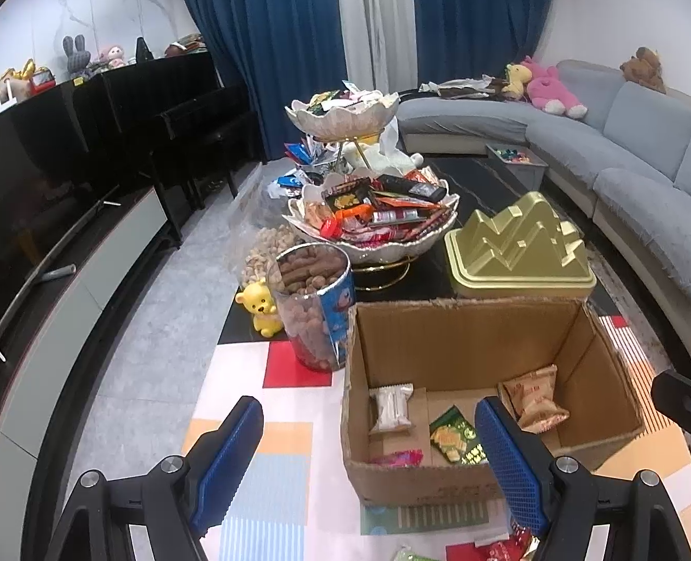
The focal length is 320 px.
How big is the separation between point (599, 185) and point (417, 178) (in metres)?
0.97

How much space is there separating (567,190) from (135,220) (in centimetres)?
205.4

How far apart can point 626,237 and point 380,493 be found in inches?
49.10

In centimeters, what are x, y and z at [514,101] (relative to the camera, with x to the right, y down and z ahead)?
(115.8, -132.2, 179.6)

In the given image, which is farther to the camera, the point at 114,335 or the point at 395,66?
the point at 395,66

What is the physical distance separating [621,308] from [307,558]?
1271mm

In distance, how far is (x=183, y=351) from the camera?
3.430ft

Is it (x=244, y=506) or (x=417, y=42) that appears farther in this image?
(x=417, y=42)

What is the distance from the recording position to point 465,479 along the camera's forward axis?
0.586 feet

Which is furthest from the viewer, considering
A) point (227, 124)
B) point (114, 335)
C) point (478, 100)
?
point (227, 124)

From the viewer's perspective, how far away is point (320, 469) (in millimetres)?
313

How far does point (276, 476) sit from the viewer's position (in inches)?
12.24

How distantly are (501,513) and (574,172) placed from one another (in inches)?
56.47

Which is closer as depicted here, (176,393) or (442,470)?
(442,470)

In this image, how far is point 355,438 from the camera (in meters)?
0.22

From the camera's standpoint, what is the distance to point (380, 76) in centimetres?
210.2

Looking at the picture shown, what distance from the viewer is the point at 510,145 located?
5.295 feet

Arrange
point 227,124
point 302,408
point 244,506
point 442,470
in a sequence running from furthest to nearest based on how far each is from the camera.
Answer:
1. point 227,124
2. point 302,408
3. point 244,506
4. point 442,470

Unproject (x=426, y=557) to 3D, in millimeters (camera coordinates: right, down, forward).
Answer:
(76, 270, 219)

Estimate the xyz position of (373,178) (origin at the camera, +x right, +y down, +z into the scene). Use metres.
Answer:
(0.052, -0.202, 0.608)

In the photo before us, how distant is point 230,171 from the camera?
6.083ft

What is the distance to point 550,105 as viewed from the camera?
5.183ft

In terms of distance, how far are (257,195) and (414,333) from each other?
0.40 metres
